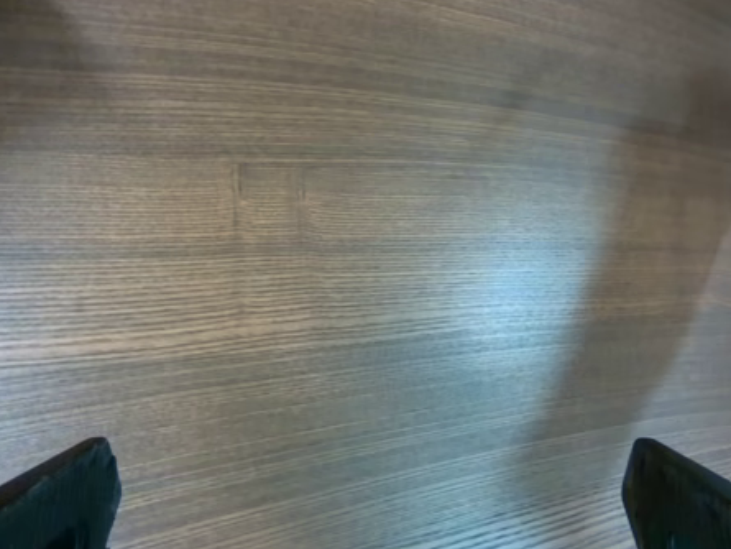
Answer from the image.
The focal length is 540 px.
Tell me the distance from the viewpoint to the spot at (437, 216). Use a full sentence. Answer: The distance between the camera and the spot at (437, 216) comes out to 34.0 centimeters.
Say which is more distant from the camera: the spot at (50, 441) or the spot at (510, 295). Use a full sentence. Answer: From the camera's viewpoint, the farther of the spot at (50, 441) and the spot at (510, 295) is the spot at (510, 295).
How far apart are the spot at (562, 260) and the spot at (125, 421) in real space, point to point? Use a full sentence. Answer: From the spot at (562, 260) to the spot at (125, 421) it is 29.9 centimeters.
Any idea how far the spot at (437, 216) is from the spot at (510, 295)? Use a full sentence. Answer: The 3D distance between the spot at (437, 216) and the spot at (510, 295) comes to 7.6 centimeters.
